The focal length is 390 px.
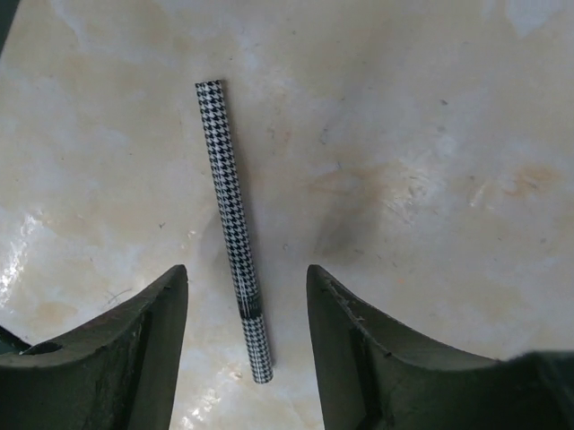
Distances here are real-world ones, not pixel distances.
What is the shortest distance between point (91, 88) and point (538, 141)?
15.9 centimetres

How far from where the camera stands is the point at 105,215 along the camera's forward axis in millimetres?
160

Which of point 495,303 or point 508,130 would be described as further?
point 495,303

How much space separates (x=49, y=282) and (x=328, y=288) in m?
0.14

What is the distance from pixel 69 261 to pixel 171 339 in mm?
89

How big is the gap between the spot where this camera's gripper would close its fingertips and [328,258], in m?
0.03

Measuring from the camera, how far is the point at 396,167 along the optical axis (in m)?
0.14

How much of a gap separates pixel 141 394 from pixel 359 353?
0.05 meters

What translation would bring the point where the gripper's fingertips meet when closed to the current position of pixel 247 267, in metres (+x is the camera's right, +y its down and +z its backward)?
(-0.001, 0.000, -0.007)

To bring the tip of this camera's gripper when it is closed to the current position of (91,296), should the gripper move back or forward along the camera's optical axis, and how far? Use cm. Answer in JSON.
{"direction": "forward", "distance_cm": 2.8}

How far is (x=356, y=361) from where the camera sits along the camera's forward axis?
8.0 cm

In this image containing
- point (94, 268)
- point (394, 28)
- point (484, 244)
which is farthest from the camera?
point (94, 268)

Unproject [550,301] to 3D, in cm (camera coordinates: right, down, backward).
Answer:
(10.0, 3.3, -15.4)

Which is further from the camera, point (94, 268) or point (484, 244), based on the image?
point (94, 268)

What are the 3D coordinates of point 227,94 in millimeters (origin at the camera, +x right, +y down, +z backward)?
(-22, -43, -137)

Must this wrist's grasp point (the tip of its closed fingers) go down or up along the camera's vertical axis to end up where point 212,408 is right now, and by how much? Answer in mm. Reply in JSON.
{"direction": "down", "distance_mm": 77}

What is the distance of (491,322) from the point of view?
159mm

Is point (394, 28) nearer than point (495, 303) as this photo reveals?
Yes

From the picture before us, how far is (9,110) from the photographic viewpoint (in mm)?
147

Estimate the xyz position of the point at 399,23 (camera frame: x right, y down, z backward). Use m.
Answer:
(0.035, -0.060, -0.124)

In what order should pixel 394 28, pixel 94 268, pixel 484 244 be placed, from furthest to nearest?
pixel 94 268 → pixel 484 244 → pixel 394 28

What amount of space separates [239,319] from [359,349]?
0.10m

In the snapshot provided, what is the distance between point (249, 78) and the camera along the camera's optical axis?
5.30 inches

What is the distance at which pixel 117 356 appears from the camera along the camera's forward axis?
6.8 centimetres

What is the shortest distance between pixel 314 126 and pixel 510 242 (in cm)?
8.3

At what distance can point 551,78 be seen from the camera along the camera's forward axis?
0.13 meters

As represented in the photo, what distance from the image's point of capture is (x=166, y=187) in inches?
6.01
